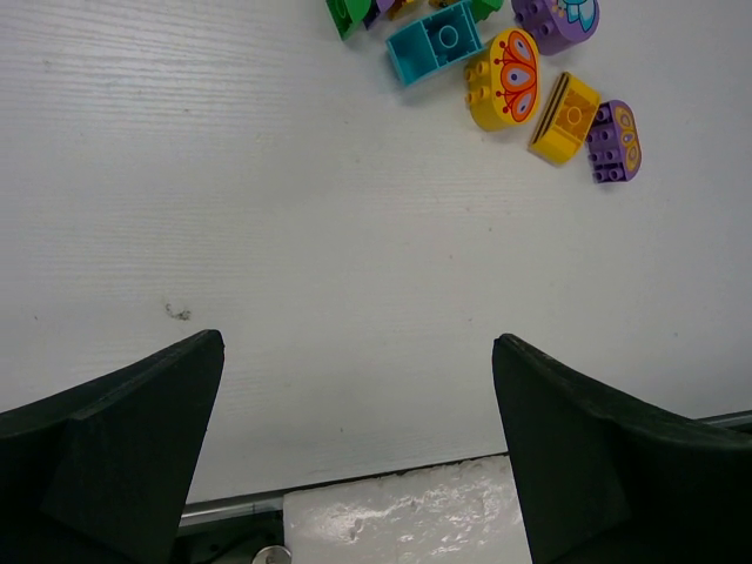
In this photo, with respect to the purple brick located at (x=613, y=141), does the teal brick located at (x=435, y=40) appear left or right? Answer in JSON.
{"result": "left"}
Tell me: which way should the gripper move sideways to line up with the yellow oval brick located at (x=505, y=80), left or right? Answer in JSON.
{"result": "right"}
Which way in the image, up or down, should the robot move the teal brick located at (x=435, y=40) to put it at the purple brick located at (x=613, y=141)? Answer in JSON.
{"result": "down"}
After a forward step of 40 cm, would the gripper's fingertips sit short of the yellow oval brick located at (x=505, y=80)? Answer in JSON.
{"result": false}
